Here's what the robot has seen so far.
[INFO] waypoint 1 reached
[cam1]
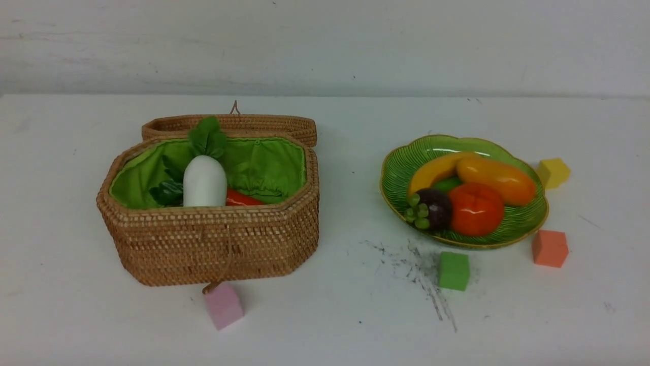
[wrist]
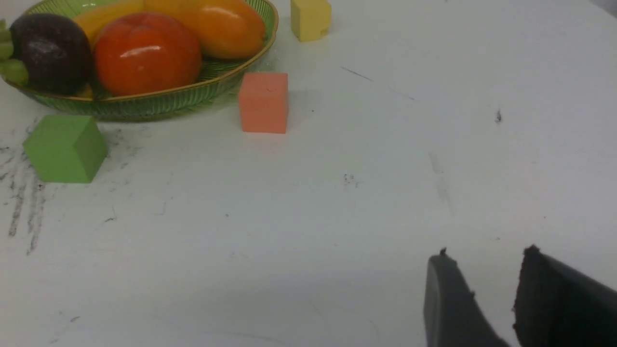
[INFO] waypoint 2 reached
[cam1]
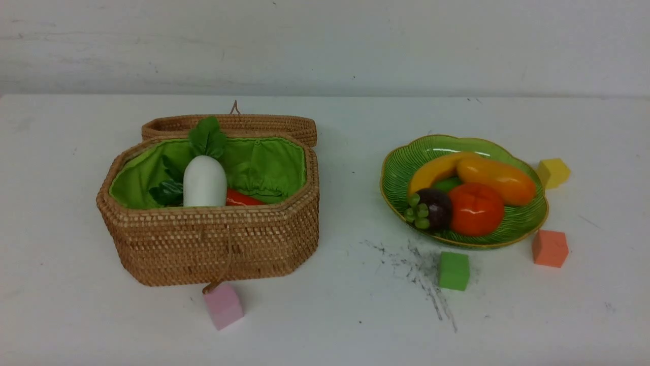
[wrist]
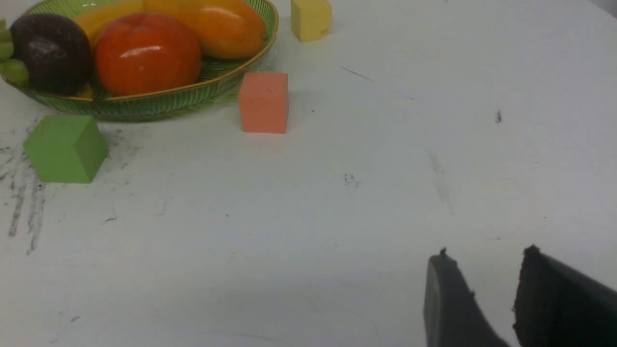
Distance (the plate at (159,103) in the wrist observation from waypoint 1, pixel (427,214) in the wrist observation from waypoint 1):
220 millimeters
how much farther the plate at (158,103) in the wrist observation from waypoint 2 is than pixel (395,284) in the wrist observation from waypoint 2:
85 millimeters
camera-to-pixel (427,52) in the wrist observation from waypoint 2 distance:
463 millimeters
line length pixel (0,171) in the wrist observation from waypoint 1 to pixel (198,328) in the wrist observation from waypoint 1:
210 millimeters
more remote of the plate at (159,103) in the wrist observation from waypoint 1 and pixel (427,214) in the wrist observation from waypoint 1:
the plate at (159,103) in the wrist observation from waypoint 1
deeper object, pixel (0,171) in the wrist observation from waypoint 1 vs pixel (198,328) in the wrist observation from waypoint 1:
pixel (0,171) in the wrist observation from waypoint 1
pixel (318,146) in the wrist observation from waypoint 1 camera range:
347 millimeters
